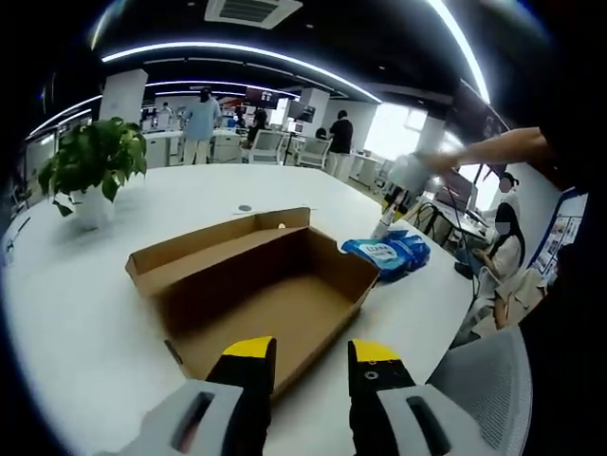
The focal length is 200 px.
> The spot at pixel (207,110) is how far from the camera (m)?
about 1.797 m
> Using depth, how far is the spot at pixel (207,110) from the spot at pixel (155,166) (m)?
about 1.120 m
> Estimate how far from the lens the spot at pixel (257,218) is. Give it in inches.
about 17.6 in
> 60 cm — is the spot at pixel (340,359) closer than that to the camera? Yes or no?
yes
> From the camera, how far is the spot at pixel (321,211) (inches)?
about 26.4 in
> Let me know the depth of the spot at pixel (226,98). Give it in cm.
about 428.2 cm
